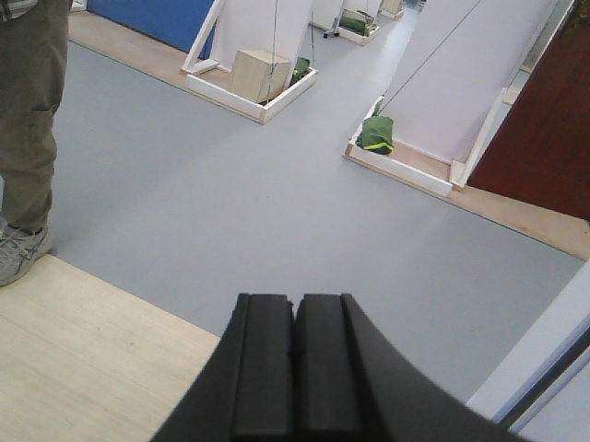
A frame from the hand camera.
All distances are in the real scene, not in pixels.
distance from the spot at column 490, row 254 to the spot at column 122, row 353 is roughly 1.75 metres
As far as I can tell, the spot at column 341, row 255 is 1.88 metres from the camera.
Measured from the camera, the spot at column 464, row 19 is 2.60 metres away.
The depth offset of the spot at column 153, row 137 relative to the spot at column 122, row 353 is 1.00 metres.
Out of the spot at column 115, row 95 and the spot at column 412, row 367, the one further from the camera is the spot at column 115, row 95.
